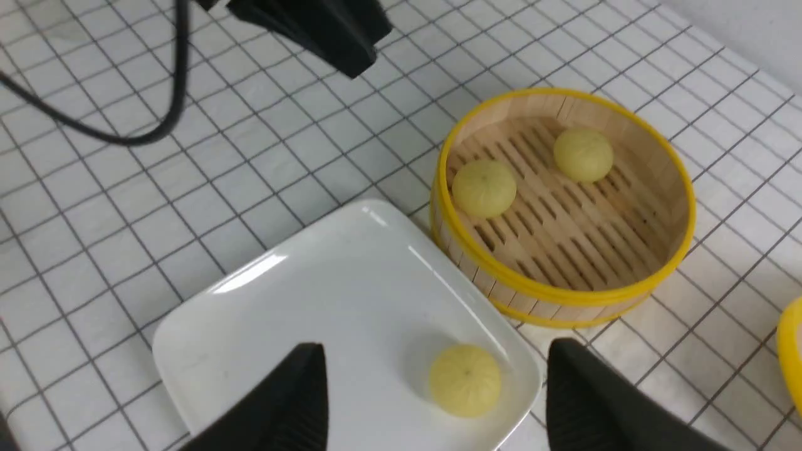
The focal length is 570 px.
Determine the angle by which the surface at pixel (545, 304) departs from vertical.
2°
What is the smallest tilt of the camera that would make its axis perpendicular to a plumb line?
57°
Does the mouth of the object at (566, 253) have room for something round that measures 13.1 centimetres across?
Yes
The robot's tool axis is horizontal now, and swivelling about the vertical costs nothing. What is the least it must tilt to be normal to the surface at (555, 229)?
90°
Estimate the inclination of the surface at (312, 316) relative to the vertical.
89°
